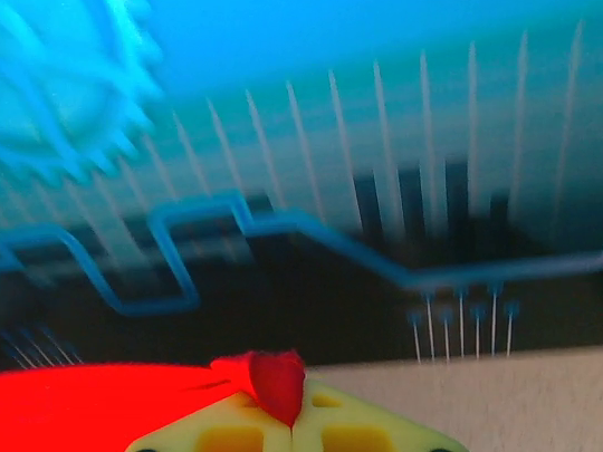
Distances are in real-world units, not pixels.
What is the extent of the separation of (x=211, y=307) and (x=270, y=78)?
0.303 meters

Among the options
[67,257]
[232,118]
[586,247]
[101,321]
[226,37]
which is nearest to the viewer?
[226,37]

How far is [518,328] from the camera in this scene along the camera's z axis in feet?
1.735

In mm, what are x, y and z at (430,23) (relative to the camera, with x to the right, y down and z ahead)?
(100, -156, 345)

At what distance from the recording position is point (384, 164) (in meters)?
0.418

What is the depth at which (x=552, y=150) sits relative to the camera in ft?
1.293

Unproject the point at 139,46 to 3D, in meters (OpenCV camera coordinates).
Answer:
(-0.140, -0.154, 0.373)

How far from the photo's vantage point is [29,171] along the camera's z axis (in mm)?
457

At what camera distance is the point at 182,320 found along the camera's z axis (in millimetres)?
574

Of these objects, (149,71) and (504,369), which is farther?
(504,369)

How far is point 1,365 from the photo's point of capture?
67.8 cm

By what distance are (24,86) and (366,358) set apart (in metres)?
0.501

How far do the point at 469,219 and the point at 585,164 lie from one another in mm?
109

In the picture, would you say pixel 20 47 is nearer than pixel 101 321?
Yes

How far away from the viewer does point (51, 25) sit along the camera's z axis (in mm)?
369

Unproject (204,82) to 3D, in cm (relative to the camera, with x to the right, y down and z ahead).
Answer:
(-8.6, -12.7, 38.7)

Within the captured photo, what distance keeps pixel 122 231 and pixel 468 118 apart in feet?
1.248

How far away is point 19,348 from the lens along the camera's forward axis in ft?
2.117

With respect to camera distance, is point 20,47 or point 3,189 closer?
point 20,47

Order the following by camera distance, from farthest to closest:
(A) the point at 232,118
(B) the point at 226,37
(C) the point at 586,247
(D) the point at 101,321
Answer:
(D) the point at 101,321 → (C) the point at 586,247 → (A) the point at 232,118 → (B) the point at 226,37

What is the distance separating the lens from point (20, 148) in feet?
1.453

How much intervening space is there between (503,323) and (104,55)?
0.513 m

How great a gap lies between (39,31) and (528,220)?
485 mm
